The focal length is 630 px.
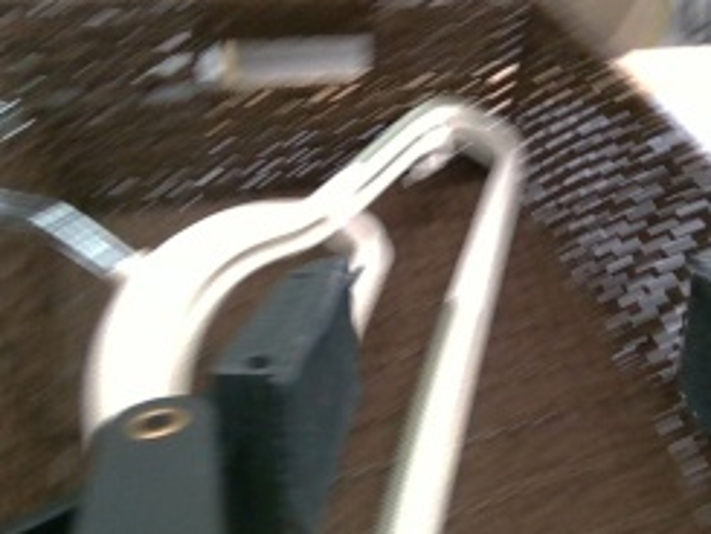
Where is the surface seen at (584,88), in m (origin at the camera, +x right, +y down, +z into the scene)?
(0.109, -0.086, 0.288)

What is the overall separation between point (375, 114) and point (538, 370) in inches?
6.64

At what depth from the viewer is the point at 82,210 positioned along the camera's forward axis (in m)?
0.359

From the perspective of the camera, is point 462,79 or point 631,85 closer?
point 631,85

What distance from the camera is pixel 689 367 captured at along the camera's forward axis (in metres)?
0.096

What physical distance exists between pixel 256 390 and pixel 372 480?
200 mm

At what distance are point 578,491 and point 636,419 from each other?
0.155 ft

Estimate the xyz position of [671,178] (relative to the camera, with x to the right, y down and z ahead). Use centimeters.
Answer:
(12.7, -3.6, 23.8)

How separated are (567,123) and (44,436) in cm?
27.2

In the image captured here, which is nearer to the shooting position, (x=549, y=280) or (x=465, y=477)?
(x=465, y=477)

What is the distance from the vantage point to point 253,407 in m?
0.074

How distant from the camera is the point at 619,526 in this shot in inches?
9.43

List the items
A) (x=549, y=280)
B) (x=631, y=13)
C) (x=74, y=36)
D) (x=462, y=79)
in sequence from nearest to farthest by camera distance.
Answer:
(x=74, y=36) → (x=549, y=280) → (x=462, y=79) → (x=631, y=13)

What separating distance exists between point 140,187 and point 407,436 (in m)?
0.199

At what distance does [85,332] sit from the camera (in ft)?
1.022

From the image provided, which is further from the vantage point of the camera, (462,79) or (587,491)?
(462,79)

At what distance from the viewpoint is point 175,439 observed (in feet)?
0.228

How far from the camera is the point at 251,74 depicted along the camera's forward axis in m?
0.338

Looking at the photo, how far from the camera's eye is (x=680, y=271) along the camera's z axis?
0.242m

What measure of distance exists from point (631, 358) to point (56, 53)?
0.985 feet

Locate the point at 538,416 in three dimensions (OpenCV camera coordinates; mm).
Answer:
(82, 67, 274)

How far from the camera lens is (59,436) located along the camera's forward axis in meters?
0.274

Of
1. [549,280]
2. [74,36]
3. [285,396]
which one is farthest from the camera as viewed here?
[549,280]
